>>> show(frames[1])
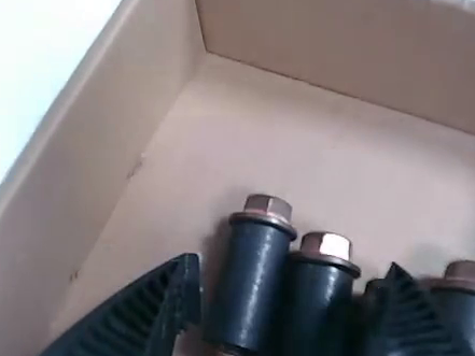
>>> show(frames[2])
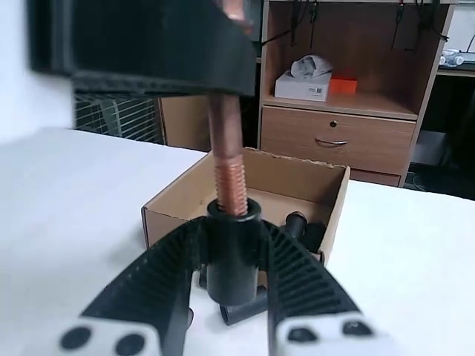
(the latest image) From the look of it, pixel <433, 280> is 0.27 m from the camera.
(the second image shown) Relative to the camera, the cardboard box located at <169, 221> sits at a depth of 0.28 m.
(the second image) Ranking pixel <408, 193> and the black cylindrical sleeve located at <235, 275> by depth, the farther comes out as pixel <408, 193>.
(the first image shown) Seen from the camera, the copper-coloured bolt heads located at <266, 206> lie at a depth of 0.14 m.
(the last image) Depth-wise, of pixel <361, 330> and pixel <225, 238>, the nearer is pixel <361, 330>.
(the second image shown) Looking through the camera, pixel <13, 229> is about 0.31 m away.
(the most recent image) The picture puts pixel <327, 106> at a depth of 1.13 m.
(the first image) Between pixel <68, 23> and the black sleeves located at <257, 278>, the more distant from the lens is pixel <68, 23>.
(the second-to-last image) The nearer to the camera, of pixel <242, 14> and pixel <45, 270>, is pixel <45, 270>.
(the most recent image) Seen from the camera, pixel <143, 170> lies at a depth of 0.43 m.
